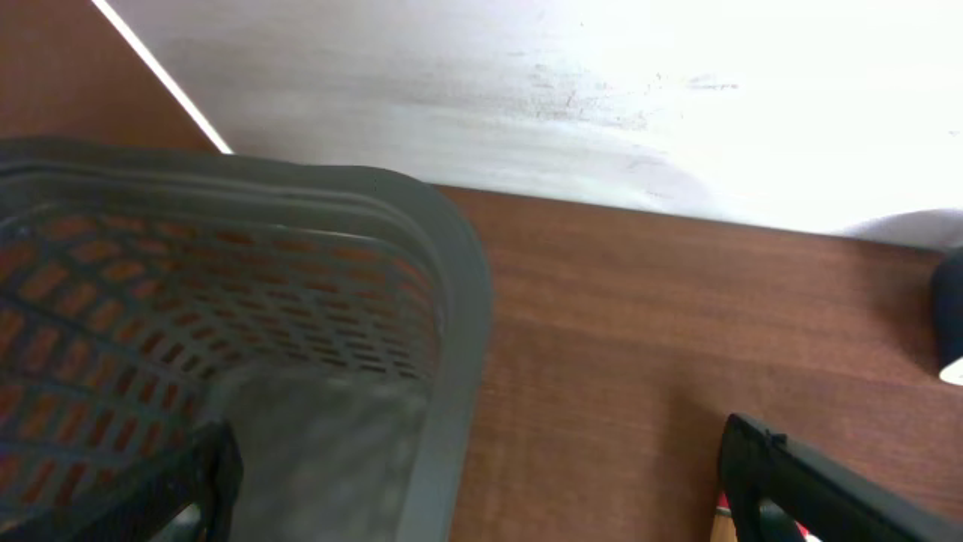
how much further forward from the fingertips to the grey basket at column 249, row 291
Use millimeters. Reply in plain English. 217 mm ahead.
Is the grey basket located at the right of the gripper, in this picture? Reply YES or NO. NO
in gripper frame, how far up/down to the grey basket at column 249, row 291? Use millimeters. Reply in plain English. It's 83 mm down in the gripper's frame.
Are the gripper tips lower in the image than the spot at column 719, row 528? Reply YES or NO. NO.
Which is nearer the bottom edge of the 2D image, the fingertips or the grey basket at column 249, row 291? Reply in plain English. The fingertips are closer to the bottom edge than the grey basket at column 249, row 291.
